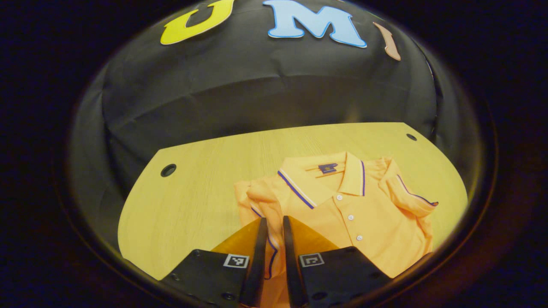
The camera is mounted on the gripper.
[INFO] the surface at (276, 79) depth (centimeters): 39
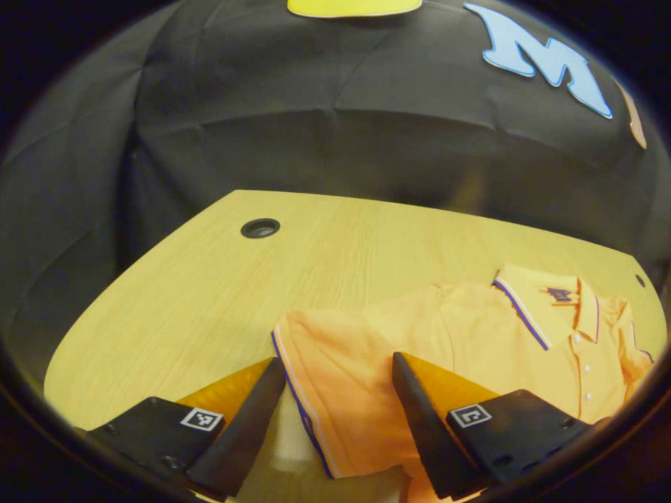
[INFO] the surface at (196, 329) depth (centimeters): 16
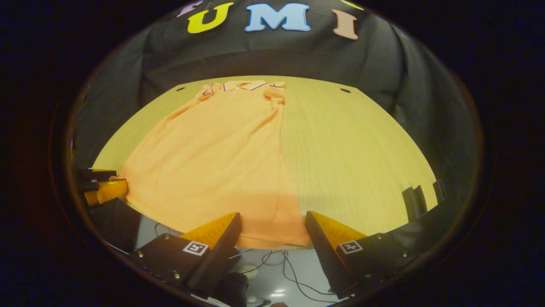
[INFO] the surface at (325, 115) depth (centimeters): 32
